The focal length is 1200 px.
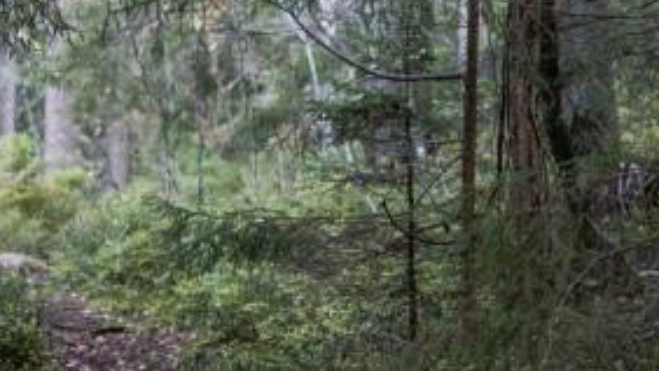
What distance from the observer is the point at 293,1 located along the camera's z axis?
829 cm

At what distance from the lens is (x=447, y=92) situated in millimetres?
10312

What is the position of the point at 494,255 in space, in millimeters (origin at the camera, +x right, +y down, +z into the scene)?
(686, 292, 5150)

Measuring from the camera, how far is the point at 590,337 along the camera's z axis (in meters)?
4.79

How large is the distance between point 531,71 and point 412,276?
284 cm

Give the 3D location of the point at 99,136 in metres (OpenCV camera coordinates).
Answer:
(-6.08, -1.29, 31.40)

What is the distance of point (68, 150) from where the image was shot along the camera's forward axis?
92.5 ft

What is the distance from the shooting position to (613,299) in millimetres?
5044

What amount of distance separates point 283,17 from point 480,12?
12285mm

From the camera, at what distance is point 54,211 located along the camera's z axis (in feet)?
64.9

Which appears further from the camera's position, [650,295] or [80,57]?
[80,57]

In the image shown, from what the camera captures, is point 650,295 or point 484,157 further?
point 484,157

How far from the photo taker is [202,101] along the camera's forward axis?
927 inches

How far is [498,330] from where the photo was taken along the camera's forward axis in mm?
4983

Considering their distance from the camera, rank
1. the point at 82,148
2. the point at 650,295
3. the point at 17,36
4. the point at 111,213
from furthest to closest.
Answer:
1. the point at 82,148
2. the point at 111,213
3. the point at 17,36
4. the point at 650,295

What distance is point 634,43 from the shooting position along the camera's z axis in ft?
19.9

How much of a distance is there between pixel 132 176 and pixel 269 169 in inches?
263

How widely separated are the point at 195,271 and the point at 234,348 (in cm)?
242

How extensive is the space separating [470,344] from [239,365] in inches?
228

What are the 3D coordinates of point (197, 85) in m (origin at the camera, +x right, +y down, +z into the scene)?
(-2.14, -1.63, 19.35)

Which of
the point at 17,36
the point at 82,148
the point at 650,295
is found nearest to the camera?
the point at 650,295

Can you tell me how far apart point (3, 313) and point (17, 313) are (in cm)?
19
